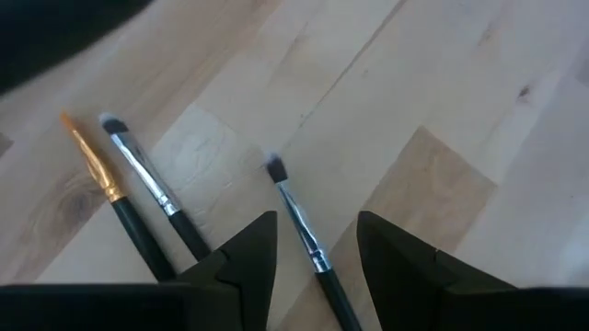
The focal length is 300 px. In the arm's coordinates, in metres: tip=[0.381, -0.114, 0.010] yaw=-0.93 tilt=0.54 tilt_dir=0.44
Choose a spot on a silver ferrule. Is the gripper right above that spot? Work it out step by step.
Silver ferrule: at (316, 252)
Going straight down, the gripper lands at: (314, 220)
Offset right in the picture ≈ 0.000 m
Offset up in the picture ≈ -0.014 m
Picture right, in the arm's axes = (cos(yaw), sin(yaw)) = (cos(-0.93), sin(-0.93)) = (0.598, -0.802)
Picture up, in the arm's axes = (-sin(yaw), cos(yaw)) = (0.802, 0.598)
Move = offset right × picture right + offset up × picture up = 0.000 × (0.598, -0.802) + (-0.014) × (0.802, 0.598) = (-0.011, -0.008) m
New position = tip + move = (0.381, -0.114) + (-0.011, -0.008) = (0.370, -0.122) m
Length of the move = √((-0.011)² + (-0.008)²) = 0.014 m
Lined up (within 0.02 m)? 0.014 < 0.02, so yes
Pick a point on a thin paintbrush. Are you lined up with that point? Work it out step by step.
Thin paintbrush: at (326, 275)
Going straight down, the gripper lands at: (314, 220)
Offset right in the picture ≈ 0.004 m
Offset up in the picture ≈ -0.023 m
Picture right, in the arm's axes = (cos(yaw), sin(yaw)) = (cos(-0.93), sin(-0.93)) = (0.598, -0.802)
Picture up, in the arm's axes = (-sin(yaw), cos(yaw)) = (0.802, 0.598)
Move = offset right × picture right + offset up × picture up = 0.004 × (0.598, -0.802) + (-0.023) × (0.802, 0.598) = (-0.016, -0.017) m
New position = tip + move = (0.381, -0.114) + (-0.016, -0.017) = (0.365, -0.131) m
Length of the move = √((-0.016)² + (-0.017)²) = 0.023 m
Lined up (within 0.02 m)? 0.023 ≥ 0.02, so no
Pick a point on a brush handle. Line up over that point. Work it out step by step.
Brush handle: at (135, 228)
Going straight down, the gripper lands at: (314, 220)
Offset right in the picture ≈ -0.072 m
Offset up in the picture ≈ -0.003 m
Picture right, in the arm's axes = (cos(yaw), sin(yaw)) = (cos(-0.93), sin(-0.93)) = (0.598, -0.802)
Picture up, in the arm's axes = (-sin(yaw), cos(yaw)) = (0.802, 0.598)
Move = offset right × picture right + offset up × picture up = -0.072 × (0.598, -0.802) + (-0.003) × (0.802, 0.598) = (-0.045, 0.056) m
New position = tip + move = (0.381, -0.114) + (-0.045, 0.056) = (0.336, -0.058) m
Length of the move = √((-0.045)² + 0.056²) = 0.072 m
Lined up before the move (within 0.02 m)? 0.072 ≥ 0.02, so no
